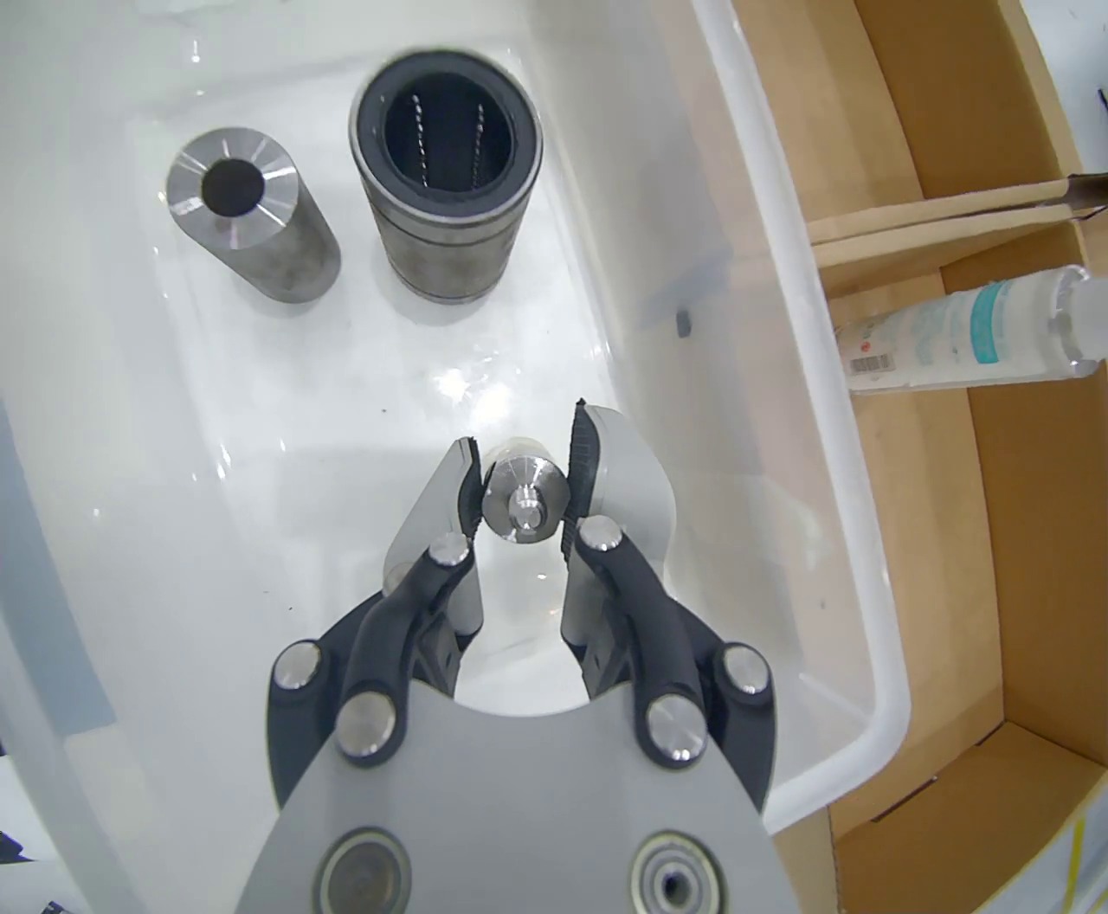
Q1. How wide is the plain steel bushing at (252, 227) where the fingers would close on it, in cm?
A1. 3.6 cm

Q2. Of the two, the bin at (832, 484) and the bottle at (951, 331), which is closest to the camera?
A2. The bin is closest.

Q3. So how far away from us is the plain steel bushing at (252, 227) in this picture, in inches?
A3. Somewhere near 4.6 in.

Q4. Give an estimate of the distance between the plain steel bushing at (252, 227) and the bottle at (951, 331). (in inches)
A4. About 9.9 in.

